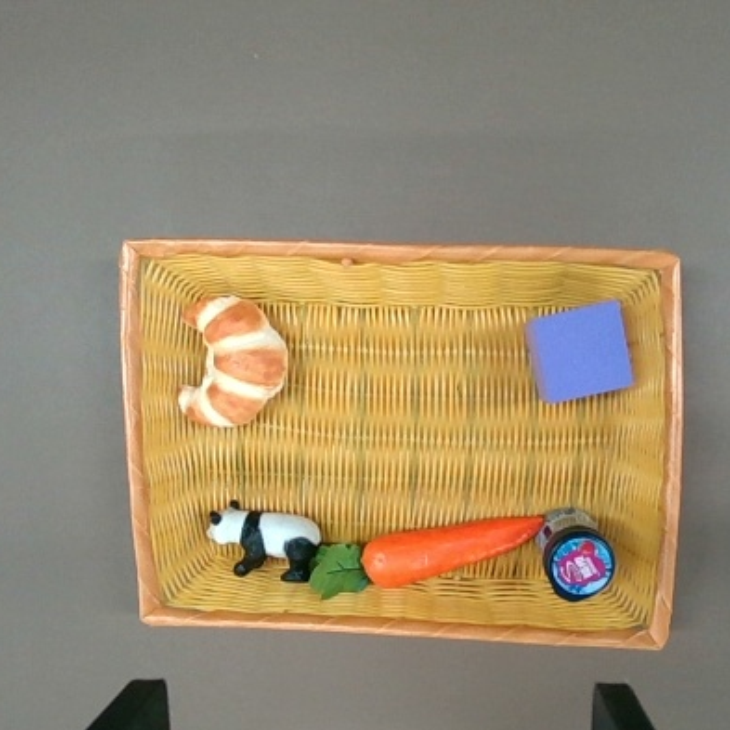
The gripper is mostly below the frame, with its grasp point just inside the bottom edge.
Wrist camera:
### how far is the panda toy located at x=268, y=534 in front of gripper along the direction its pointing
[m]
0.391 m

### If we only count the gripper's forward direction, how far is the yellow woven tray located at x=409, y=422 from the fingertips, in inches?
16.3 in

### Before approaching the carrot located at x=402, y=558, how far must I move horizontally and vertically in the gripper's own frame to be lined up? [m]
left: 0.009 m, down: 0.052 m

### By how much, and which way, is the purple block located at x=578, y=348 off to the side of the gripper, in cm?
right: 11.5 cm

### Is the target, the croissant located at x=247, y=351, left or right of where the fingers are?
left

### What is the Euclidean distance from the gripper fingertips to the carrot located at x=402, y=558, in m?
0.390 m

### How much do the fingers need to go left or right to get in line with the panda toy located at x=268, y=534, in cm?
left: 11.2 cm

